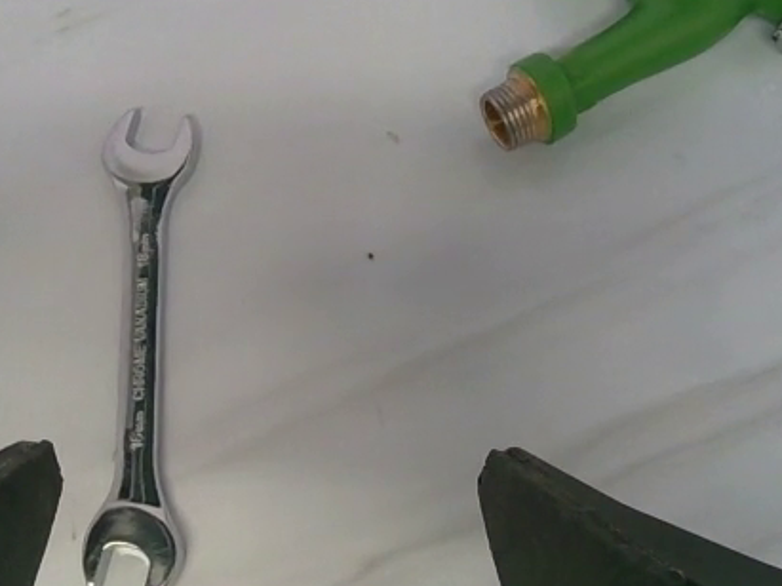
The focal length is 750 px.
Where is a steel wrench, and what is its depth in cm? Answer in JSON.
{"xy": [132, 524], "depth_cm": 23.6}
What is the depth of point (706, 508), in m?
0.21
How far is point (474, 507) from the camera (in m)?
0.22
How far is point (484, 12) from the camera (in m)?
0.26
